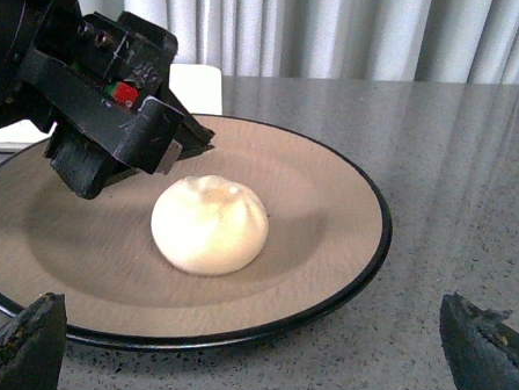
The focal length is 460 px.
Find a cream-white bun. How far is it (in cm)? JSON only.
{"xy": [210, 224], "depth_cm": 21.0}
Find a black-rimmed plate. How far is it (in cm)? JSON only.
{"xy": [321, 209], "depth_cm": 26.1}
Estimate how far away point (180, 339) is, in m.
0.160
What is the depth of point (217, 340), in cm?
16.0
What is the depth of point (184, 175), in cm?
31.7
